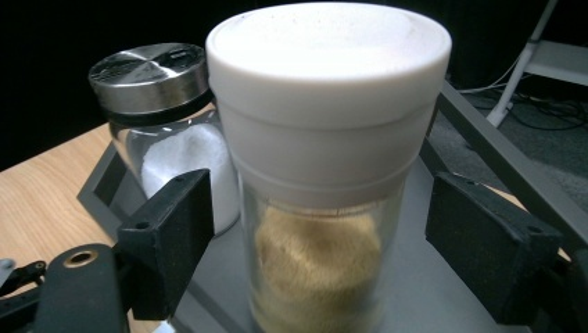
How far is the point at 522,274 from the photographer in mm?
66

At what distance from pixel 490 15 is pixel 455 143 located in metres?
0.703

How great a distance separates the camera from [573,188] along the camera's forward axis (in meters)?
1.220

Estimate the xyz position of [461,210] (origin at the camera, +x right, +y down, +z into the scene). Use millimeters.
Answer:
(46, 12, 83)

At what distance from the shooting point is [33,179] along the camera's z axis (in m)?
0.427

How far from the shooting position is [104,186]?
0.215 meters

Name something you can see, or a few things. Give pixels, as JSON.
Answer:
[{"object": "white lid", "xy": [326, 77]}]

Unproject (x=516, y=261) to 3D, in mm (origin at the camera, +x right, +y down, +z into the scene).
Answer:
(49, 21, 66)

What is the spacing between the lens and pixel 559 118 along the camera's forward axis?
1.576 m

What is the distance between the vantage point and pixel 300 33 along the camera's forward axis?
0.076 m

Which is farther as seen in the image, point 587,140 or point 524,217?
point 587,140

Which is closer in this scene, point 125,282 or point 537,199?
point 125,282

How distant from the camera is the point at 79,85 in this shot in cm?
74.5

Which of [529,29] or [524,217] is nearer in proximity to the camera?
[524,217]

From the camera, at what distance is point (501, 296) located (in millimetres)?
70

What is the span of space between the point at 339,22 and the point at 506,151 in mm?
138

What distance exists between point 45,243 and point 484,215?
0.434 meters

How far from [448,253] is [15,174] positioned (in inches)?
22.44
